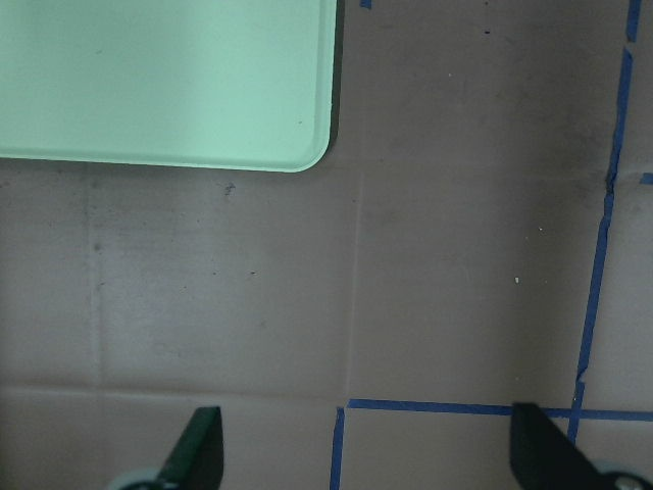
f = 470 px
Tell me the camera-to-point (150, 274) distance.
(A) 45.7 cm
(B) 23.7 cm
(A) 45.7 cm

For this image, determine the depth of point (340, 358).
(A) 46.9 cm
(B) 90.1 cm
(A) 46.9 cm

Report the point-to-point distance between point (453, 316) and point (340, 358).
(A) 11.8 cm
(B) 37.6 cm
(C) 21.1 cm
(A) 11.8 cm

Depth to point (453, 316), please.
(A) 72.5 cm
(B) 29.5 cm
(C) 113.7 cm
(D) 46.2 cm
(D) 46.2 cm

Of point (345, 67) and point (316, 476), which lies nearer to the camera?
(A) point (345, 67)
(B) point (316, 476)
(A) point (345, 67)

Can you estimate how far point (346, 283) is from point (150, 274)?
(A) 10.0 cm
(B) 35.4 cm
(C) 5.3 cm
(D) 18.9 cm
(D) 18.9 cm

